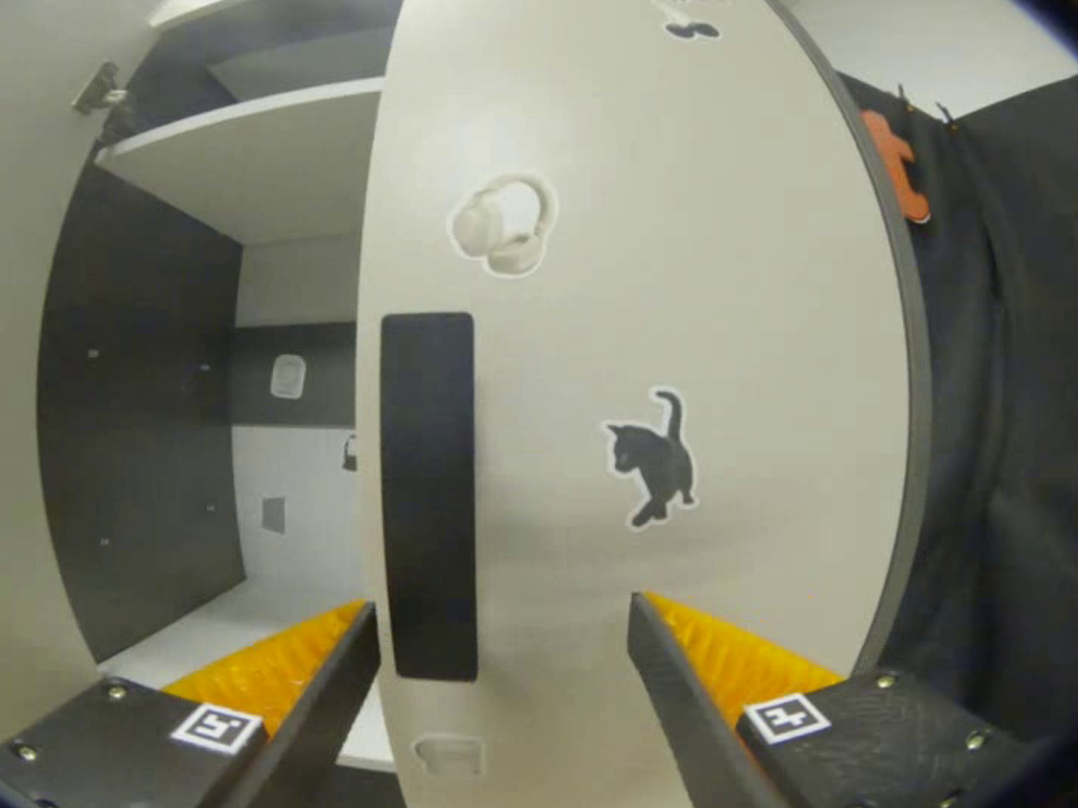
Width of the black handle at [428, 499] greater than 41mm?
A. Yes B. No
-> B. No
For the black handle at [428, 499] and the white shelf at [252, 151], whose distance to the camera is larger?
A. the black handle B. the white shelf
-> B. the white shelf
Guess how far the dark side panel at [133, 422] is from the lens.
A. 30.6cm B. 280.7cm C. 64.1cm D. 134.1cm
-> A. 30.6cm
